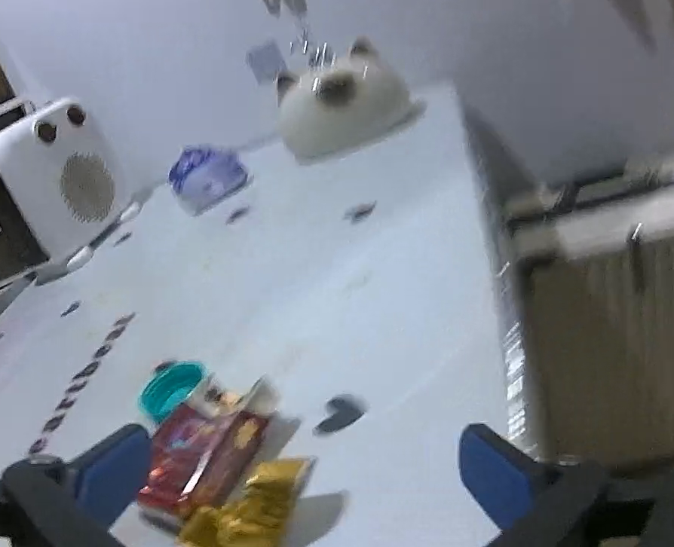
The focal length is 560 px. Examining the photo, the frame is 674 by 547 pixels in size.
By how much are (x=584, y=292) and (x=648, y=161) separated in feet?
0.894

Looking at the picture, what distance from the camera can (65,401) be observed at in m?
0.423

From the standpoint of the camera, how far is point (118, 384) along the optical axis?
413 mm

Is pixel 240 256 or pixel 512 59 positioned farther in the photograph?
pixel 512 59

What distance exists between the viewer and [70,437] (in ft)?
1.225

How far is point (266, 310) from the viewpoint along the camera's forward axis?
1.388 feet

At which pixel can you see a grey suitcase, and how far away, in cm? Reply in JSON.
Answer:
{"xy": [628, 313], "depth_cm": 73.2}

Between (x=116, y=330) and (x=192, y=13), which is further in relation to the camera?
(x=192, y=13)

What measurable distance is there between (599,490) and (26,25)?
1.129 m

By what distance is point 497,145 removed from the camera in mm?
871

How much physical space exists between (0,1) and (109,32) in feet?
0.875

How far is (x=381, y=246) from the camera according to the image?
437 millimetres

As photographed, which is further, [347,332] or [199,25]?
[199,25]

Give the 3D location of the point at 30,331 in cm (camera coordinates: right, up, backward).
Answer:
(-37.8, -7.0, -61.8)

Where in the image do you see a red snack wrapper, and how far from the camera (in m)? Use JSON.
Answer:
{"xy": [206, 447], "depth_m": 0.268}

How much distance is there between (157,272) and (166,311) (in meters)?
0.109

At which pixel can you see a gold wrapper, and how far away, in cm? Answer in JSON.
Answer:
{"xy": [250, 514], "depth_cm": 22.1}

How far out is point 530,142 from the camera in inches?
33.79

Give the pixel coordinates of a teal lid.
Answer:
(173,387)

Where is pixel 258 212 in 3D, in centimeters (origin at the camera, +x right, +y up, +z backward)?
(-8.8, 6.9, -62.8)

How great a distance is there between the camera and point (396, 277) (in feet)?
1.274
